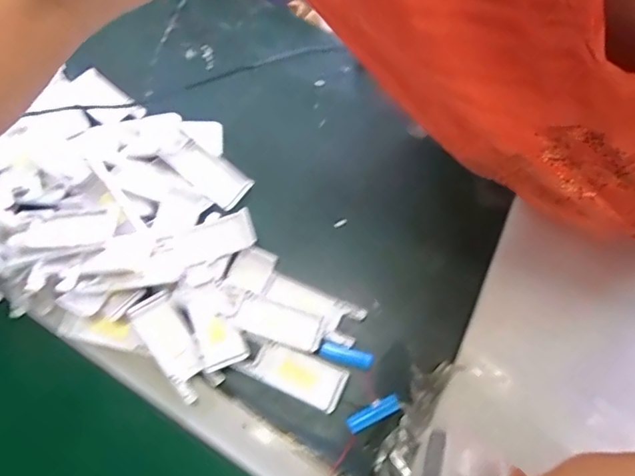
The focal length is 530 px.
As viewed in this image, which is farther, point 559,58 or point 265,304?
point 265,304

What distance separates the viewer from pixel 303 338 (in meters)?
0.50

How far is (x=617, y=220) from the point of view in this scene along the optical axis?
320 mm

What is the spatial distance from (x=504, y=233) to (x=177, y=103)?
1.270 feet

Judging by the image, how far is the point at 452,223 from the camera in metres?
0.53

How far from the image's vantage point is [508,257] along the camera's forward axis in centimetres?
51.0

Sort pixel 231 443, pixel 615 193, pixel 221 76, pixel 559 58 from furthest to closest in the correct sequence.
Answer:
1. pixel 221 76
2. pixel 231 443
3. pixel 615 193
4. pixel 559 58

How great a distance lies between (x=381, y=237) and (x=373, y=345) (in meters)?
0.11

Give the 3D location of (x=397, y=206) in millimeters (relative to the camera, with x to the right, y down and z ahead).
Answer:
(84, -33, 549)

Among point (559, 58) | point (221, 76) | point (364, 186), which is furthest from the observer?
point (221, 76)

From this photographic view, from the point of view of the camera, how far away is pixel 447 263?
519mm

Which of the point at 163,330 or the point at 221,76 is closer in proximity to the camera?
the point at 163,330

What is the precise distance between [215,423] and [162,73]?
1.321ft

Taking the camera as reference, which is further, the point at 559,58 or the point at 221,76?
the point at 221,76

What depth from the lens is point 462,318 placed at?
0.49 meters

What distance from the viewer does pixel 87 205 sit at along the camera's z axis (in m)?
0.53

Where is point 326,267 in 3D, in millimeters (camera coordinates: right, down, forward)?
(9, 29, 534)

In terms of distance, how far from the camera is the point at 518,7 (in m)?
0.24

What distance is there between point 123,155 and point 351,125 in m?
0.25

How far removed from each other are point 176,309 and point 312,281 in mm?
136

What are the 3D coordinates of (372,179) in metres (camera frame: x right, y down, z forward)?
(0.059, -0.062, 0.560)

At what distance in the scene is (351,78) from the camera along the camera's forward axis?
60.1cm

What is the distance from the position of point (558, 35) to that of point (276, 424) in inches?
15.40
